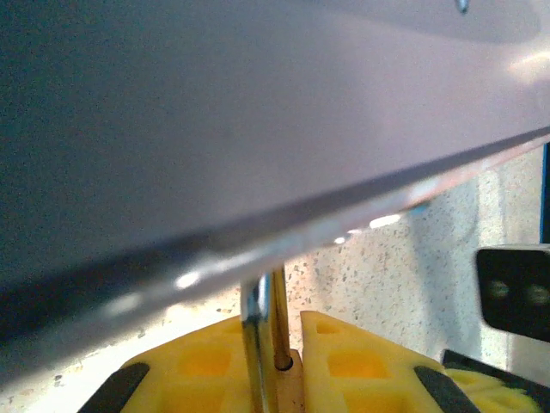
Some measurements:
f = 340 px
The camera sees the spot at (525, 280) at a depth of 6.0 inches.
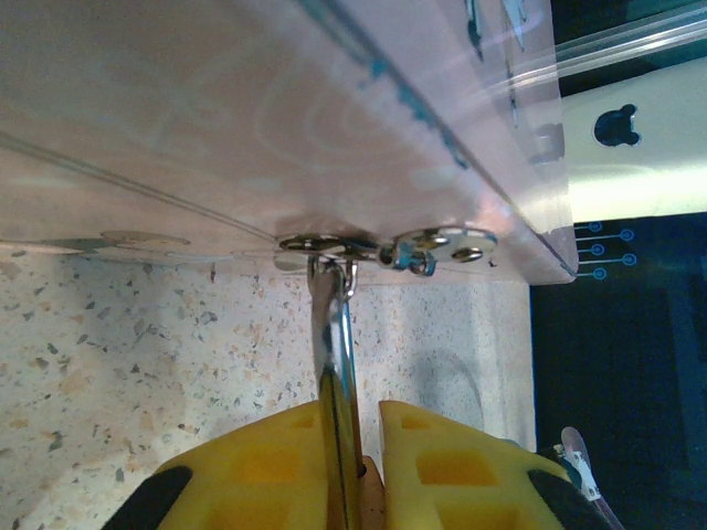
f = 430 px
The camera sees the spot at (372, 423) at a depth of 7.6 inches.
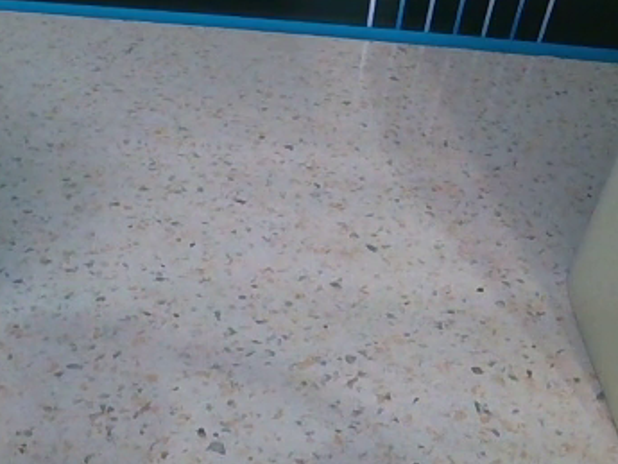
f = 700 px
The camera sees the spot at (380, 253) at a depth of 10.8 inches.
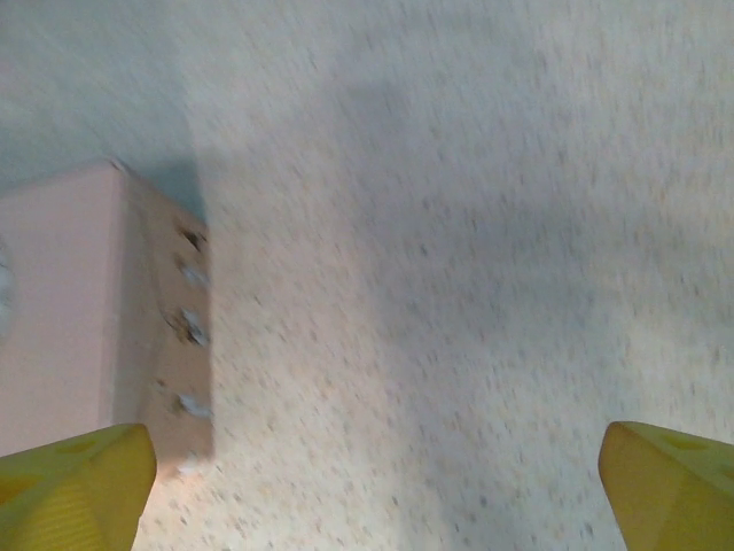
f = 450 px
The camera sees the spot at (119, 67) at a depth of 15.9 inches.
